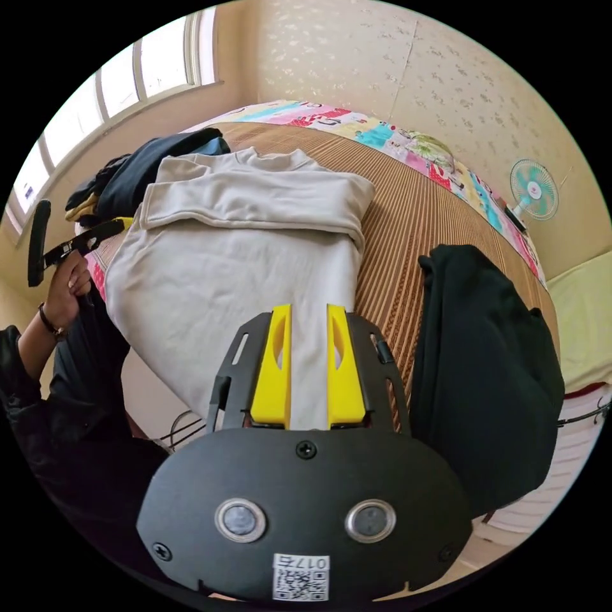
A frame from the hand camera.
Q1. Estimate depth: the shirt at (236,268).
A) 45 centimeters
B) 75 centimeters
C) 27 centimeters
D) 123 centimeters
A1. C) 27 centimeters

Q2. The point at (277,220) vs the point at (218,262): is the first one farther from the camera?
A) Yes
B) No
A2. A) Yes

Q3. dist the point at (461,333) to the shirt at (236,268)?
A) 77 centimeters
B) 36 centimeters
A3. B) 36 centimeters

Q4. What's the distance between the point at (447,217) and the point at (256,230)?
A) 123 centimeters
B) 45 centimeters
C) 88 centimeters
D) 63 centimeters
A4. D) 63 centimeters

Q5. Say whether the point at (461,333) sits closer to the lens than the point at (310,152) does.
A) No
B) Yes
A5. B) Yes

Q6. how far is it the point at (310,152) to the point at (218,262)
A) 95 centimeters
B) 164 centimeters
C) 32 centimeters
D) 55 centimeters
A6. D) 55 centimeters

Q7. Estimate the real-world distance between the point at (222,173) and the point at (277,220).
A) 13 centimeters
B) 44 centimeters
C) 24 centimeters
A7. C) 24 centimeters

Q8. Camera-wise, the point at (256,230) or the point at (447,217), which is closer?
A) the point at (447,217)
B) the point at (256,230)
A8. B) the point at (256,230)

